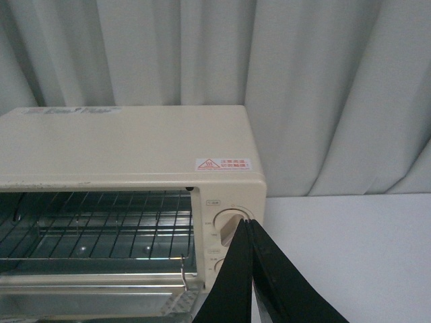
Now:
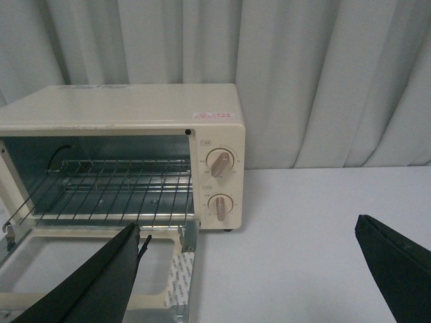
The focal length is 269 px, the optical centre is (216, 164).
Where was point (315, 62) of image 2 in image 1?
[342, 79]
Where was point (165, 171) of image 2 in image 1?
[158, 210]
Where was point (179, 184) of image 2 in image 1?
[176, 227]
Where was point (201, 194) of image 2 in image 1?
[206, 258]
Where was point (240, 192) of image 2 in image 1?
hidden
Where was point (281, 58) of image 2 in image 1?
[302, 75]
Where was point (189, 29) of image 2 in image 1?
[189, 40]
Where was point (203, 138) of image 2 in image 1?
[210, 197]
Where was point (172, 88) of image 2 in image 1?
[168, 112]
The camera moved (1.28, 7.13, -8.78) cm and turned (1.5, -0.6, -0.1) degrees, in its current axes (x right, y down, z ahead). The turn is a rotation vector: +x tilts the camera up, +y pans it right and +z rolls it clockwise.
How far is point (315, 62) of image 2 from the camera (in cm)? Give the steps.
In image 1: (342, 79)
Lens distortion: small
Without the rotation = (342, 79) rotated by (-1.5, 0.6, 0.1) degrees = (345, 87)
Shift in x = 345 - 315 = 30 px
Pixels from centre = 345 - 216 = 129 px
Depth = (focal length · move right - pixels from centre · move ahead) / shift = (269 · 1.28 - 129 · (-8.78)) / 30 = (344.32 - (-1132.62)) / 30 = 1476.94 / 30 = 49.2 cm
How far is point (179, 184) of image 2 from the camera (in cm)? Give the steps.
In image 1: (176, 227)
Lens distortion: small
Without the rotation = (176, 227) rotated by (-1.5, 0.6, 0.1) degrees = (179, 234)
Shift in y = 234 - 184 = 50 px
Pixels from centre = 234 - 164 = 70 px
Depth = (focal length · move down - pixels from centre · move ahead) / shift = (269 · 7.13 - 70 · (-8.78)) / 50 = (1917.97 - (-614.6)) / 50 = 2532.57 / 50 = 50.7 cm
